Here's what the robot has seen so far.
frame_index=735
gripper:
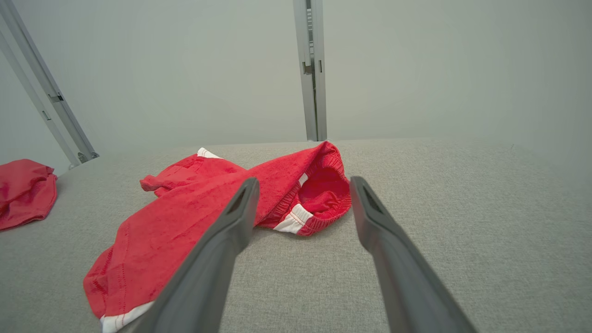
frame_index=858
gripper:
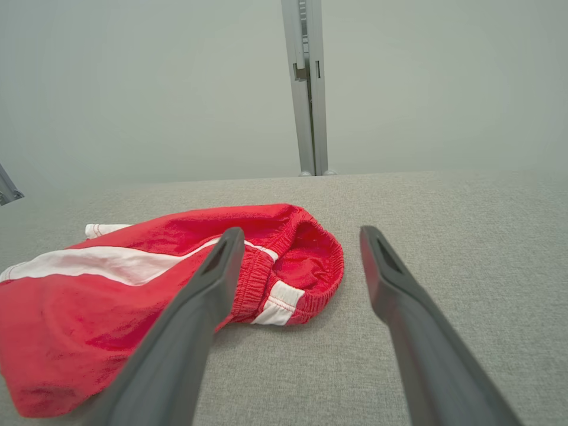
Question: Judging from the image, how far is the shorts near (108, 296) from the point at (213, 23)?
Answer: Around 629 mm, point to point.

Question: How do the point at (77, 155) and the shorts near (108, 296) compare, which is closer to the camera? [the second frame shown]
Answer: The shorts near (108, 296), by the look of it.

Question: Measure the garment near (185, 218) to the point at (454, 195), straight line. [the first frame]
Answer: Straight line: 350 mm.

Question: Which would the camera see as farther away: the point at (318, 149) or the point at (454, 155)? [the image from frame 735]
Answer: The point at (454, 155), by depth.

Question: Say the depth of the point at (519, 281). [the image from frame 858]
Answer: 243 mm, roughly.

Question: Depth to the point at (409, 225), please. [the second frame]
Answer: Approximately 323 mm.

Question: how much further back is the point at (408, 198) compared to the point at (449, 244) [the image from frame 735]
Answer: It's 69 mm deeper.

